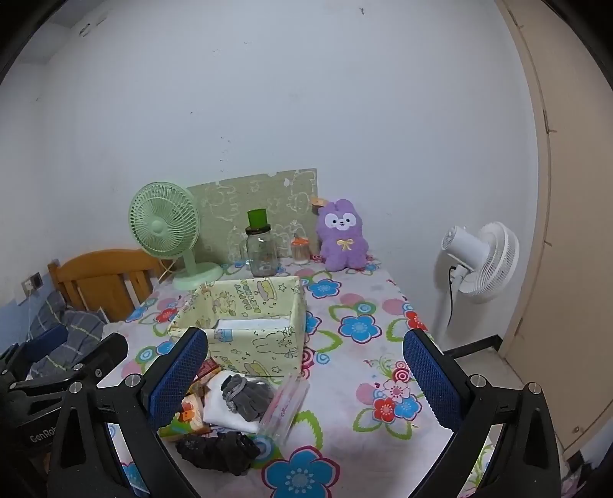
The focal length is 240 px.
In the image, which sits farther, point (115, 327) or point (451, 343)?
point (451, 343)

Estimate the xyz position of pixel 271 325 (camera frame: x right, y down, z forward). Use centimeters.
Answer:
(-6.3, 11.9, 43.5)

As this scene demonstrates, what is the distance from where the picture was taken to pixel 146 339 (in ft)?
1.376

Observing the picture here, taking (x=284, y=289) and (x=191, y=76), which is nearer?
(x=284, y=289)

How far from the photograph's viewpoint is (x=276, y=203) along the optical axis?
733 mm

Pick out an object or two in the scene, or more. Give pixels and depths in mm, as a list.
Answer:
- snack packets [192,416]: 229 mm

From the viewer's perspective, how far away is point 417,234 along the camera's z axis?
778 millimetres

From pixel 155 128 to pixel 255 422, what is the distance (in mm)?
886

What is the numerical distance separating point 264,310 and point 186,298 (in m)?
0.285

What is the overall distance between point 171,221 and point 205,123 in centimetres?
36.1

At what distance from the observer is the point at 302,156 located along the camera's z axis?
67.8cm

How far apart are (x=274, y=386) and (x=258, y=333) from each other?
0.097 m

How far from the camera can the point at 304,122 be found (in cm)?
63.6

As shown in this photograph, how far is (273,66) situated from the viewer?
55.2cm

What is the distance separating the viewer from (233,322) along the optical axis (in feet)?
1.483

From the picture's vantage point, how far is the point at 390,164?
0.689 metres

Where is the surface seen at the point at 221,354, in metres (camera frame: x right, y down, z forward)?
(-0.121, 0.134, 0.311)

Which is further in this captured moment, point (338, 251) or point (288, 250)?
point (288, 250)
